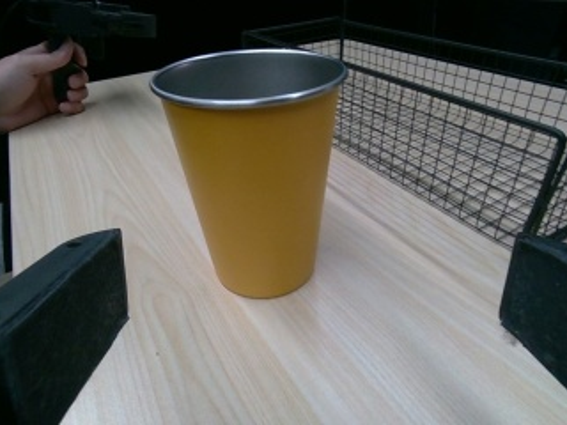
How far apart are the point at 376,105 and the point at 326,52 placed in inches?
11.50

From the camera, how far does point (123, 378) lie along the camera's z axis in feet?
0.56

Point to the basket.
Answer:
(465,133)

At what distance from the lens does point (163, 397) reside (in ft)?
0.54

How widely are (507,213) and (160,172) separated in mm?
270

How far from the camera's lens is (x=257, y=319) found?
0.20 m

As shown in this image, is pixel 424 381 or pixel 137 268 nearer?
pixel 424 381

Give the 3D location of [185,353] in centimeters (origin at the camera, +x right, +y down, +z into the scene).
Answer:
(-4.7, 6.7, 18.2)

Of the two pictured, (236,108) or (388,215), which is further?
(388,215)

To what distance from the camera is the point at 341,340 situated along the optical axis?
0.19 meters

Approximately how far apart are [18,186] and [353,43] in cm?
62.6

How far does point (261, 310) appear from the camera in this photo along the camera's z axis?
202mm

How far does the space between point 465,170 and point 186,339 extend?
24.9cm

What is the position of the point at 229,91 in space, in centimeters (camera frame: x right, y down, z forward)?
(-3.0, -6.7, 21.0)

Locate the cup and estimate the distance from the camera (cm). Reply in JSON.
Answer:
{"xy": [254, 163], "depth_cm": 15.4}

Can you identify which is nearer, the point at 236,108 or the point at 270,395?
the point at 236,108

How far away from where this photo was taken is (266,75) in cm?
20.9

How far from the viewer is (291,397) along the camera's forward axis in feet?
0.53

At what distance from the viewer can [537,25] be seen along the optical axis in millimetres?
1320
